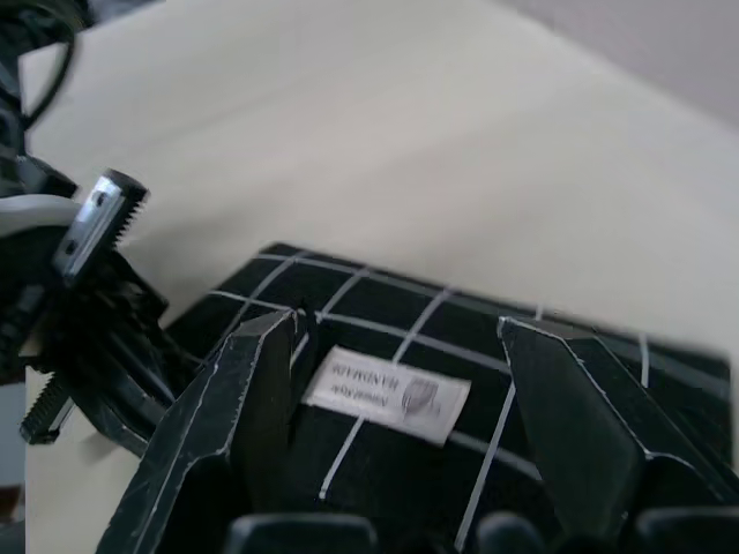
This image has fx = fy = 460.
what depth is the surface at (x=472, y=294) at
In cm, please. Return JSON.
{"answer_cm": 21.0}
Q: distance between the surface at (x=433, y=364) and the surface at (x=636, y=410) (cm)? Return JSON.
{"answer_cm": 12.1}
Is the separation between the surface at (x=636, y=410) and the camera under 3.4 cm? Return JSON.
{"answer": false}
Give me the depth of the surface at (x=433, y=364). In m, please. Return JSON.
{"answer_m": 0.183}
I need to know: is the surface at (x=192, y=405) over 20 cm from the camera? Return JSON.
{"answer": false}
